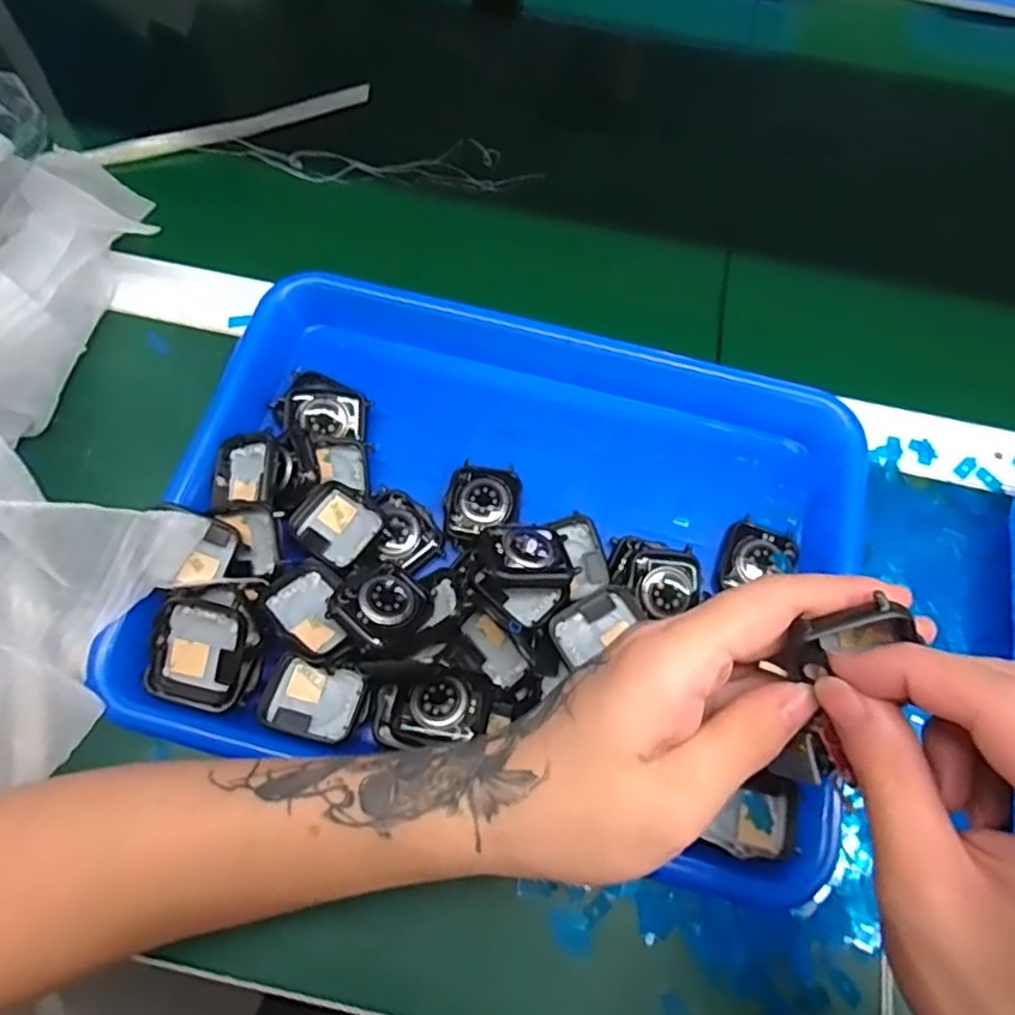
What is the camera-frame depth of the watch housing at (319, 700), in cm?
30.5
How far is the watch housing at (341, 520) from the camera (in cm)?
33.5
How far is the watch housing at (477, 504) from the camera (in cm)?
35.0
